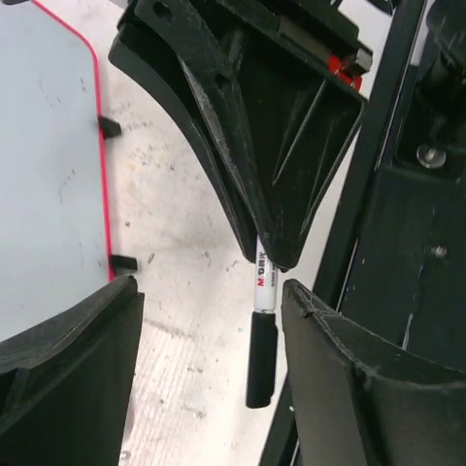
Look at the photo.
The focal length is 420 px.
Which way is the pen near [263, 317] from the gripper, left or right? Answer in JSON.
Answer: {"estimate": "right"}
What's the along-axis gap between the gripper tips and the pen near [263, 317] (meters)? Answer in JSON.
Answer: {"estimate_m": 0.009}
